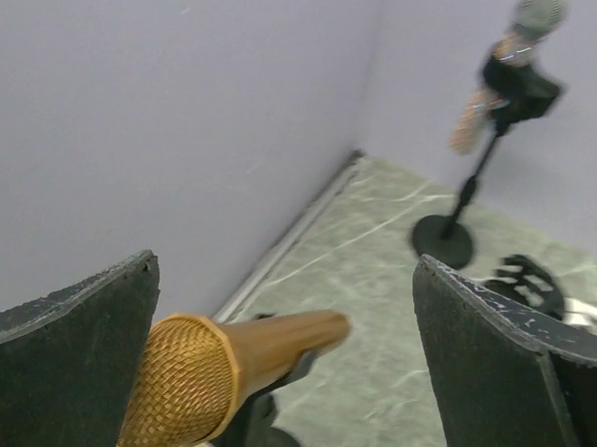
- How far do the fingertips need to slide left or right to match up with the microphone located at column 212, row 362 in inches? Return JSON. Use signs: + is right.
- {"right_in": -1.1}
